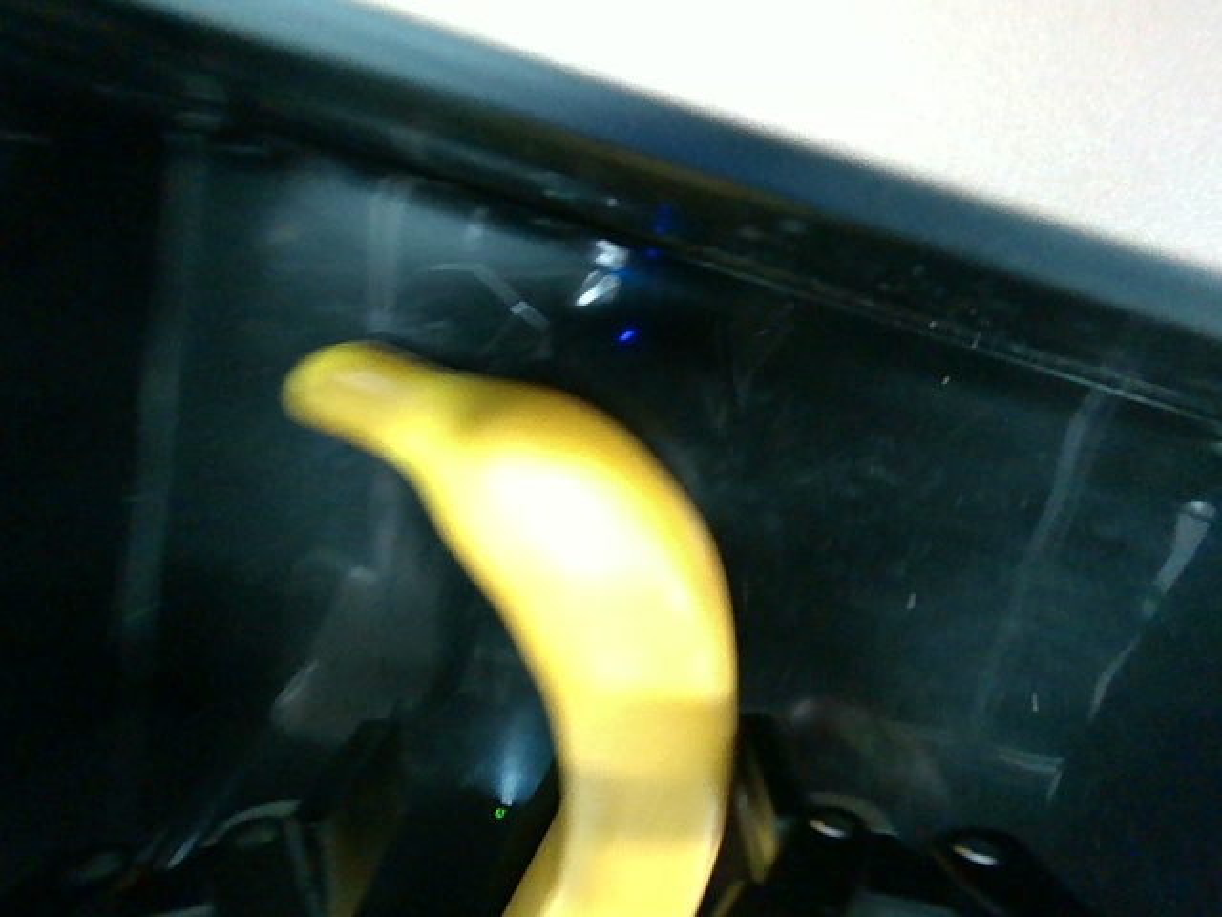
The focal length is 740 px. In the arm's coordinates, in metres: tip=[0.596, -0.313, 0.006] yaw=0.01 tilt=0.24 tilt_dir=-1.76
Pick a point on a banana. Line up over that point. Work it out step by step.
Banana: at (583, 543)
Spot straight below the gripper: (570, 746)
Gap right in the picture ≈ 0.006 m
Gap up in the picture ≈ 0.056 m
Picture right, in the arm's axes = (cos(yaw), sin(yaw)) = (cos(0.01), sin(0.01)) = (1.000, 0.010)
Picture up, in the arm's axes = (-sin(yaw), cos(yaw)) = (-0.010, 1.000)
Move = gap right × picture right + gap up × picture up = 0.006 × (1.000, 0.010) + 0.056 × (-0.010, 1.000) = (0.005, 0.056) m
Target = tip + move = (0.596, -0.313) + (0.005, 0.056) = (0.601, -0.257) m
Distance to move = √(0.005² + 0.056²) = 0.056 m
Lined up before moving (within 0.02 m)? 0.056 ≥ 0.02, so no
